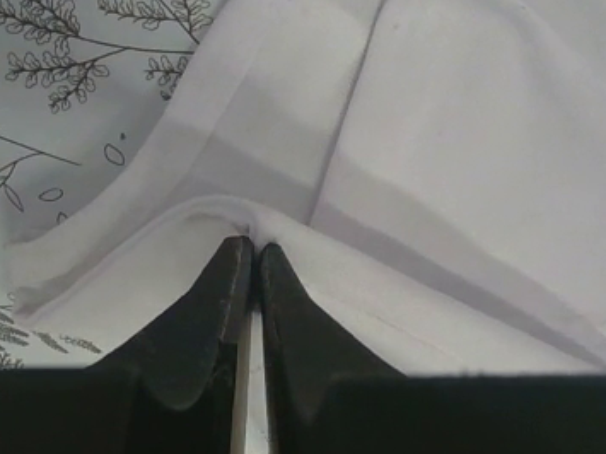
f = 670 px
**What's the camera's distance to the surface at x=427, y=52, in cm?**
About 17.9 centimetres.

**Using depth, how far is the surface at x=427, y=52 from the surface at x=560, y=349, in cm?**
About 12.5 centimetres.

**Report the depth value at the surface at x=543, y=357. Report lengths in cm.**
About 24.4 centimetres.

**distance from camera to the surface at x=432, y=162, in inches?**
About 7.8 inches.

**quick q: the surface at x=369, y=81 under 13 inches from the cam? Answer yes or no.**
Yes.

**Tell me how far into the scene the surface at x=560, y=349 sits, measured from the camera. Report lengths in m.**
About 0.245 metres.

